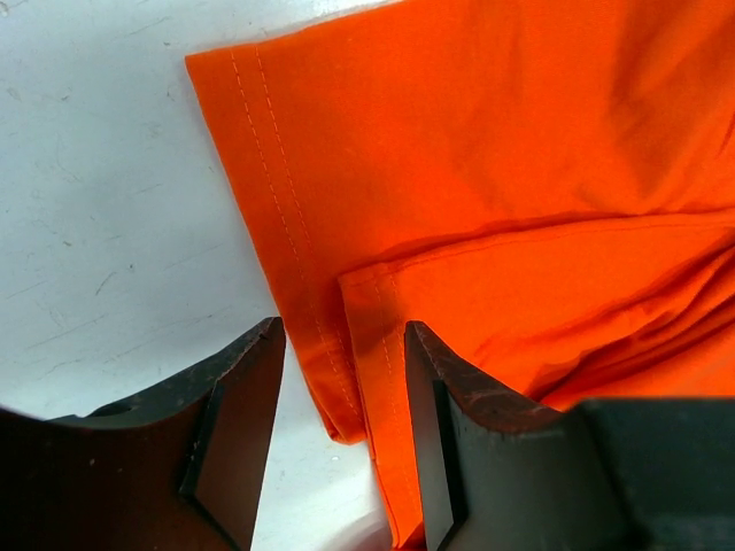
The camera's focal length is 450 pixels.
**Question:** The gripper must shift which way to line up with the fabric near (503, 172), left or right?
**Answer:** To grasp the fabric near (503, 172), the jaws have to slide right.

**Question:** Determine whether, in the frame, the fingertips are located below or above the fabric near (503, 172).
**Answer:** The fingertips appear below the fabric near (503, 172) in the frame.

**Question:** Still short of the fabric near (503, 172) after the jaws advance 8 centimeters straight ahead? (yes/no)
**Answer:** no

